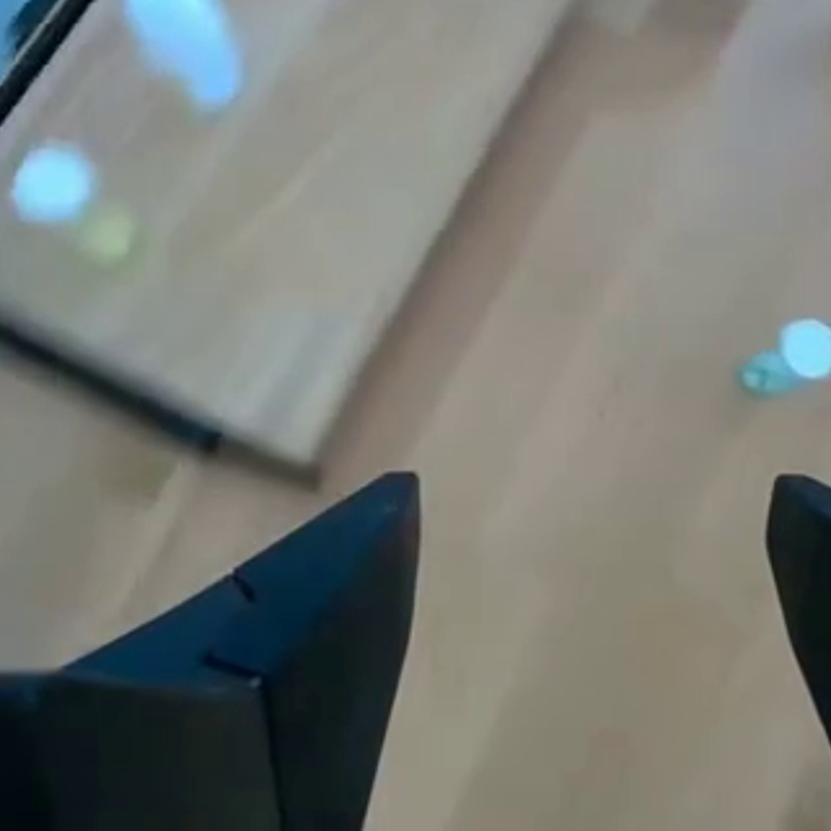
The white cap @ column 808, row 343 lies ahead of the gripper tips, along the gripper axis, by 265 millimetres.
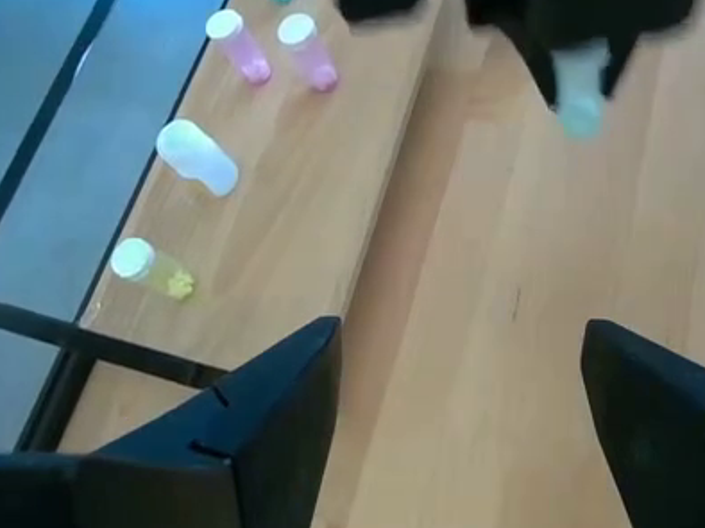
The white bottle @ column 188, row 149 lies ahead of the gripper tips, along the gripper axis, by 297 millimetres.
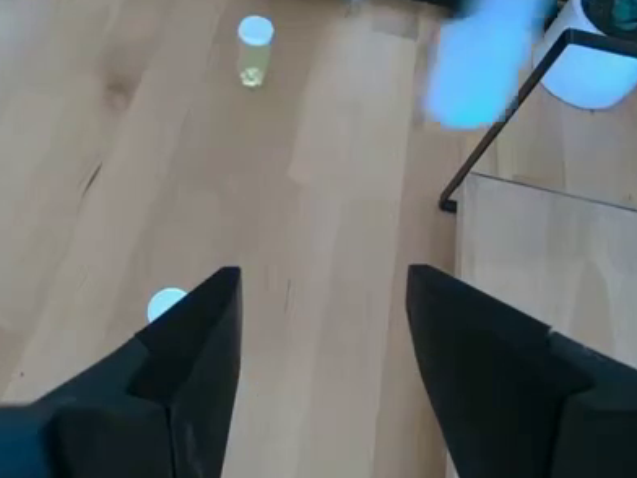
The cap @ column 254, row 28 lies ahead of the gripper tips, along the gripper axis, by 344 millimetres.
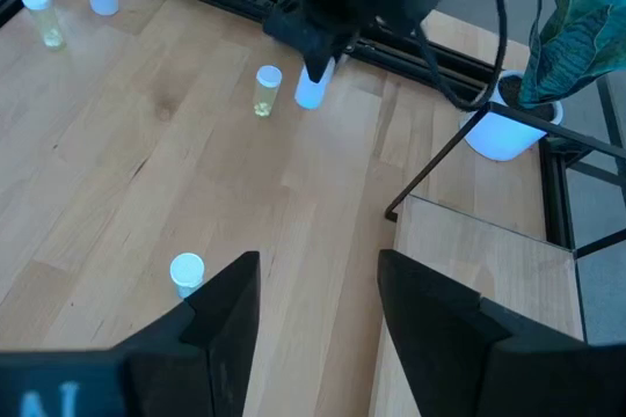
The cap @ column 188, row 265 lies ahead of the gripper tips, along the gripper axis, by 167 millimetres.
